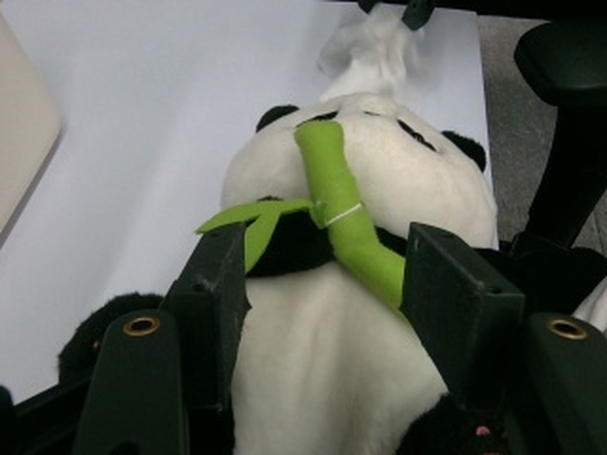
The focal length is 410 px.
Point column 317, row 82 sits 14.3 in from the camera.
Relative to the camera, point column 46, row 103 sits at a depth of 11.9 in.
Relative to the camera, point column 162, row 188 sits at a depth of 11.9 in.
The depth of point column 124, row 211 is 11.5 in.
